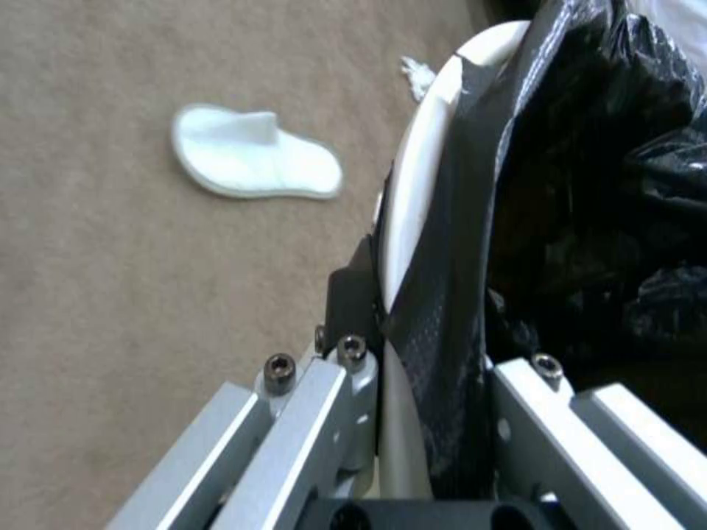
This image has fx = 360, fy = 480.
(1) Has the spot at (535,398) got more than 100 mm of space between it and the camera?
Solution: No.
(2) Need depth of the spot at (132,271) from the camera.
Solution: Approx. 405 mm.
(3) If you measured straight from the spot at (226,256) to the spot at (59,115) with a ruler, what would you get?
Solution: Approx. 217 mm.
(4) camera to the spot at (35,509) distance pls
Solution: Approx. 306 mm.
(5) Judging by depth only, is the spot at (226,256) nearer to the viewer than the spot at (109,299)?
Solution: No.
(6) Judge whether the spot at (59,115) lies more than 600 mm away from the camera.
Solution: No.
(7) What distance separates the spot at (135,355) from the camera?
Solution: Approx. 383 mm.
